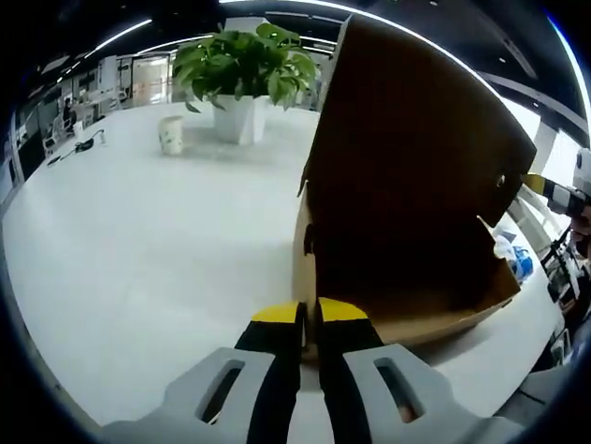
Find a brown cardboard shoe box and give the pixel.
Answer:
(418, 166)

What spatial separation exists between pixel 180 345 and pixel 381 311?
212mm

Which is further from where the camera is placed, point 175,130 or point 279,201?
point 175,130

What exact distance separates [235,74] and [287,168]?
237 mm

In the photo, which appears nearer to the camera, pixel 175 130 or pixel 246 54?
pixel 246 54

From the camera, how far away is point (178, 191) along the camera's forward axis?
295mm

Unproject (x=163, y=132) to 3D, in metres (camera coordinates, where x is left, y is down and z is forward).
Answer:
(0.303, -0.197, 0.341)

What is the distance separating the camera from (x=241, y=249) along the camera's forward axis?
236mm

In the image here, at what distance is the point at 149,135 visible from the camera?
18.61 inches

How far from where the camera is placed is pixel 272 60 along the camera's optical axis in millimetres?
327

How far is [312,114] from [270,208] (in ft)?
2.42

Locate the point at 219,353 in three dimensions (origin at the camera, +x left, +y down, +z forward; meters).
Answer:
(0.029, 0.050, 0.059)

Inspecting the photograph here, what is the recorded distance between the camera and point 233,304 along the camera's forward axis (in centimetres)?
18.3

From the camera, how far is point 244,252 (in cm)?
23.3

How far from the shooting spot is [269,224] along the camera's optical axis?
274 mm

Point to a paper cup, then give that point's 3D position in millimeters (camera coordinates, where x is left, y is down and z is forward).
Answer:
(171, 134), at (284, -193, 353)

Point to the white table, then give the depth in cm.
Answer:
(137, 250), 20.0 cm

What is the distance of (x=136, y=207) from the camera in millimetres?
252

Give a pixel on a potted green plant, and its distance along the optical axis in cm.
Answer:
[245,63], 30.1 cm

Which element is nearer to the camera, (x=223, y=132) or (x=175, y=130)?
(x=175, y=130)

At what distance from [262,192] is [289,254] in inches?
5.19
